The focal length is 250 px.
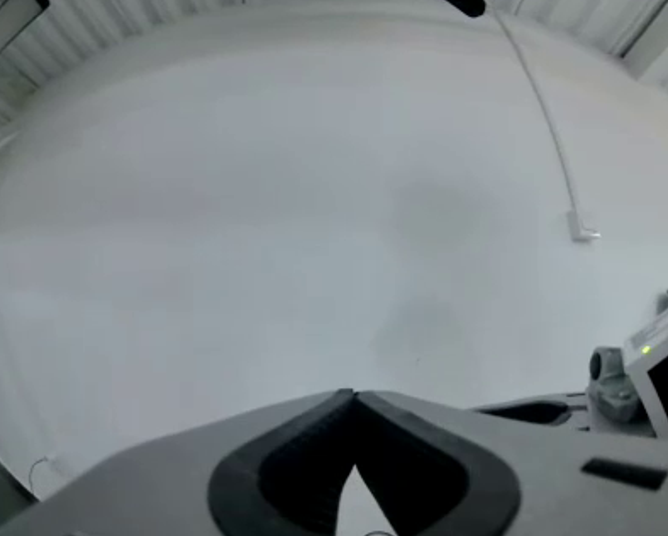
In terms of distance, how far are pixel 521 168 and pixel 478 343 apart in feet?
1.882

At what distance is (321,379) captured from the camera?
0.578 m

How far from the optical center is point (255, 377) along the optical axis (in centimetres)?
59.1

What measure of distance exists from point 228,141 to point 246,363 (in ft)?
2.234

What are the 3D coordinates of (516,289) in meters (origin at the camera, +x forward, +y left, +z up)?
(0.588, -0.487, -0.057)

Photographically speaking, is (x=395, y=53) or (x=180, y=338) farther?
(x=395, y=53)

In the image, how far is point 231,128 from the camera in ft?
2.543

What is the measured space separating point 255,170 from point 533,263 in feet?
2.793

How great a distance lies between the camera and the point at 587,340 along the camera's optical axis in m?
0.534

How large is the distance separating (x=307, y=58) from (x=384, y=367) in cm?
111.2

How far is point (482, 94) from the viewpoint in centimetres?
74.7

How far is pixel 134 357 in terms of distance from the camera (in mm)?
627

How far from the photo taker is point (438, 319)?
58.8 centimetres

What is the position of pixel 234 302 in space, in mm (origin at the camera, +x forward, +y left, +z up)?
(638, 256, -89)

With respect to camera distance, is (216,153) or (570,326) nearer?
(570,326)

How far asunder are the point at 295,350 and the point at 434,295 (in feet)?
1.202

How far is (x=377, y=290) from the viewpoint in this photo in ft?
2.020

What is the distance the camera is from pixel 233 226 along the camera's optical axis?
0.687 m

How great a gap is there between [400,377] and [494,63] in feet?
4.147

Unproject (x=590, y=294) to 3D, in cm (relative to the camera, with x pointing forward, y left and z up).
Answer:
(56.3, -77.9, -8.0)

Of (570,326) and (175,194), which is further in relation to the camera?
(175,194)
